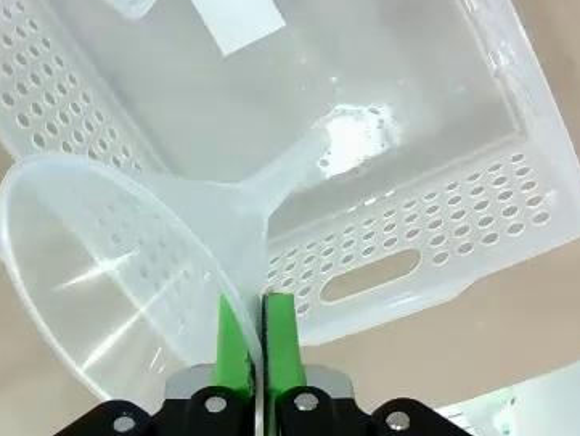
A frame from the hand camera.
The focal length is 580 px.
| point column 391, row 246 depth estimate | 0.29 metres. |
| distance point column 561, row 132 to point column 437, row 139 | 0.09 metres. |
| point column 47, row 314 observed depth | 0.17 metres. |
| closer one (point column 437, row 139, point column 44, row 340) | Point column 437, row 139. |
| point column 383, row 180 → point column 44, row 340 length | 0.30 metres. |
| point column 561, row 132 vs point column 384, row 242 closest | Point column 561, row 132. |
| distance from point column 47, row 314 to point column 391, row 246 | 0.17 metres. |
